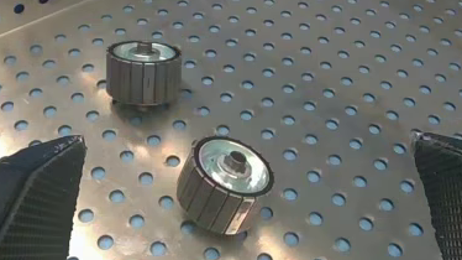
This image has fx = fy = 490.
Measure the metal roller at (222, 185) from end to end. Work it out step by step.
True span ≈ 4.1 cm
Endpoints: (202, 227), (243, 144)
Span in pixels = √((243 − 202)² + (227 − 144)²) = 93 px
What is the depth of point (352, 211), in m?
0.23
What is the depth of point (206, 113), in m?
0.27
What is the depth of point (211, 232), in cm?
21.3
